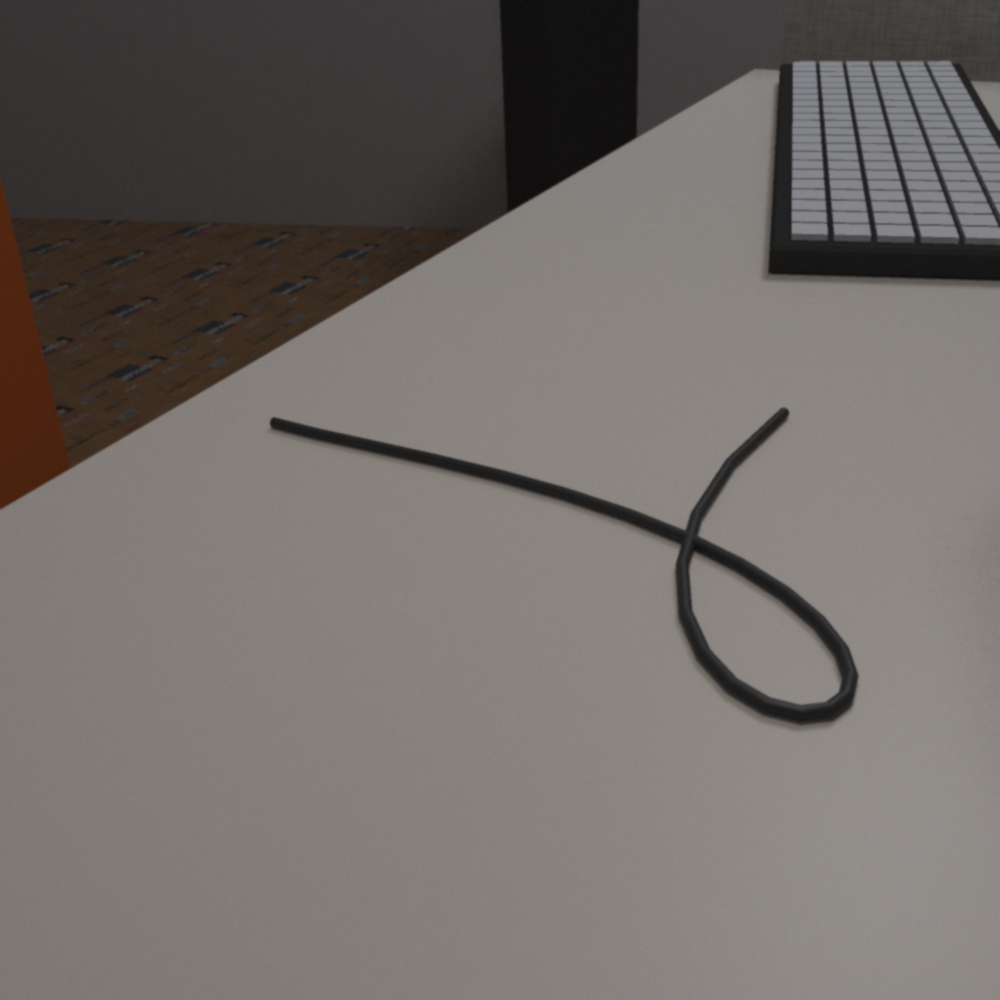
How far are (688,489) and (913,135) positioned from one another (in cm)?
41.9

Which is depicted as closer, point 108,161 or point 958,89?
point 958,89

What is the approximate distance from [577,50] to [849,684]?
2255mm

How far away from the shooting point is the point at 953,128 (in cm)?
73.9

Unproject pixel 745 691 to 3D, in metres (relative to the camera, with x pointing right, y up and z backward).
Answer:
(0.060, -0.047, -0.304)

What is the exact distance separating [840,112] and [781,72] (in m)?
0.150

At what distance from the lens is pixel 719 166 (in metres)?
0.738

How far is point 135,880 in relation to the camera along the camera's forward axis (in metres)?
0.262

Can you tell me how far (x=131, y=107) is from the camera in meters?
3.833

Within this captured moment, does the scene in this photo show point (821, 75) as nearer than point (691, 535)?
No

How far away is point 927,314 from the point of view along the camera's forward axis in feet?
1.710

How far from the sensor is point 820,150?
69.5cm

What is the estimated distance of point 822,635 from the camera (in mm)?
325

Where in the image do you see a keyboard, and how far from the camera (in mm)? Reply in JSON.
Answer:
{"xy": [884, 173], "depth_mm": 649}

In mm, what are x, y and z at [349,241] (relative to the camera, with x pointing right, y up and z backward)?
(-454, 780, -3740)

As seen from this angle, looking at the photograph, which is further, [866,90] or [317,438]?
[866,90]

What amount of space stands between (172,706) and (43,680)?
39 millimetres

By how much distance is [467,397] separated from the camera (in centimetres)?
46.7
